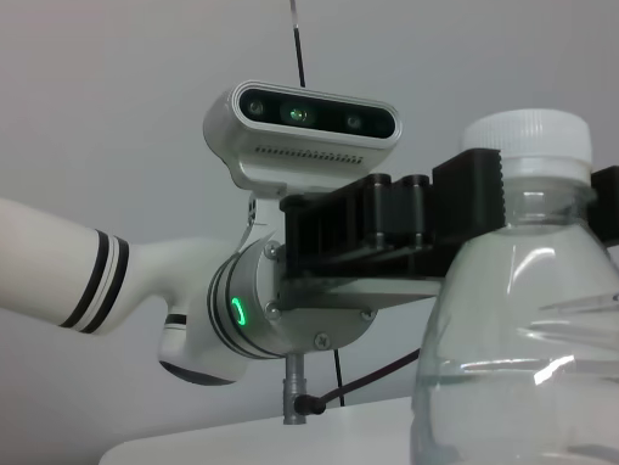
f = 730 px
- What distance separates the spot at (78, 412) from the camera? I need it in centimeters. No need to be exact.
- The depth is 76 centimeters.
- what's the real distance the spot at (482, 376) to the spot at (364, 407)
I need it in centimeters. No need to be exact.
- About 62 centimeters, straight-line.
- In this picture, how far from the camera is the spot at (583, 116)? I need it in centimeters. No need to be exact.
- Maybe 72 centimeters.
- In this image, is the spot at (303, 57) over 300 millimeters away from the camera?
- yes
